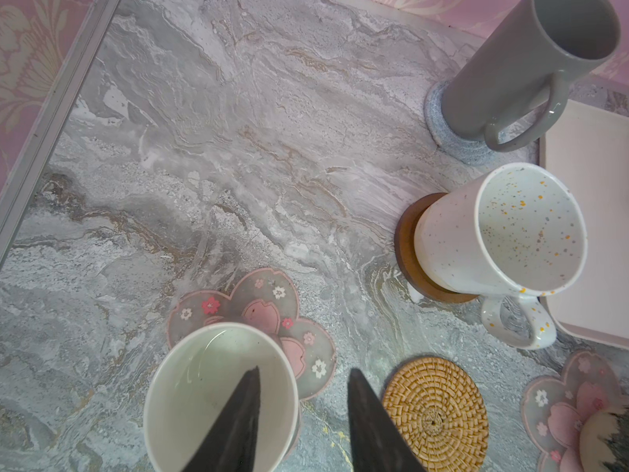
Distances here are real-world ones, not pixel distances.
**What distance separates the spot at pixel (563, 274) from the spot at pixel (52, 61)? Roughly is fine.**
54cm

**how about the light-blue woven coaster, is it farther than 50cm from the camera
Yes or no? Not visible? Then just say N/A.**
no

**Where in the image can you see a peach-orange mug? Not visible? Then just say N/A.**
N/A

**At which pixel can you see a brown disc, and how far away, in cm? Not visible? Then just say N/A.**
(405, 245), 27cm

